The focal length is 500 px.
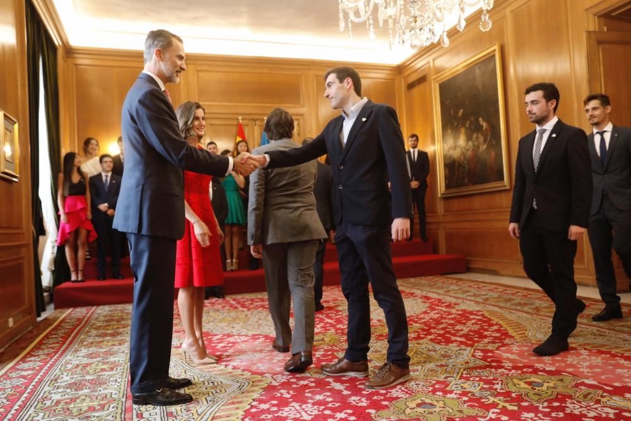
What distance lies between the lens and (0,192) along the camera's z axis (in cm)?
379

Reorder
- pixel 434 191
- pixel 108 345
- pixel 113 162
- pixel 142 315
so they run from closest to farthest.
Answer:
1. pixel 142 315
2. pixel 108 345
3. pixel 113 162
4. pixel 434 191

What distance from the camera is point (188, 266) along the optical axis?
2.88 meters

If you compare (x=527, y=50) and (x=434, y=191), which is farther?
(x=434, y=191)

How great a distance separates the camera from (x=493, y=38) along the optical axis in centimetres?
723

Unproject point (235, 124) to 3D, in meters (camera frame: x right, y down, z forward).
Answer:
(-1.45, -1.56, 9.10)

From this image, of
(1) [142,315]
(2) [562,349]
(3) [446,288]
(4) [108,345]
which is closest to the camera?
(1) [142,315]

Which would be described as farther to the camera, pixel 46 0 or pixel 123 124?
pixel 46 0

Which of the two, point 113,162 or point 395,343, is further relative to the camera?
point 113,162

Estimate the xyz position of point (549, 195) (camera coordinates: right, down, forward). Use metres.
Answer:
(1.40, -0.09, 3.00)

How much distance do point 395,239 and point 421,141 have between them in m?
7.38

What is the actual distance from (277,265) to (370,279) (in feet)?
2.39

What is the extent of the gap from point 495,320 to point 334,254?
3.90 metres

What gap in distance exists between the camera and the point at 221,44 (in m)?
8.97

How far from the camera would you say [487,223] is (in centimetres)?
743

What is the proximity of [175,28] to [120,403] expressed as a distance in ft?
24.2

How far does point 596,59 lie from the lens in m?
5.58

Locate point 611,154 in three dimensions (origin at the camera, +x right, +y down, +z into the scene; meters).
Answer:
(2.44, -0.46, 4.13)

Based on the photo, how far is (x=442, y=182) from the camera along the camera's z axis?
8516 millimetres

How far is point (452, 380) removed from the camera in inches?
97.0

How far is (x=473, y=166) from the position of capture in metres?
7.64

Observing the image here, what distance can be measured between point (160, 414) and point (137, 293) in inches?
20.9

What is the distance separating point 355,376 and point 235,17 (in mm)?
6902
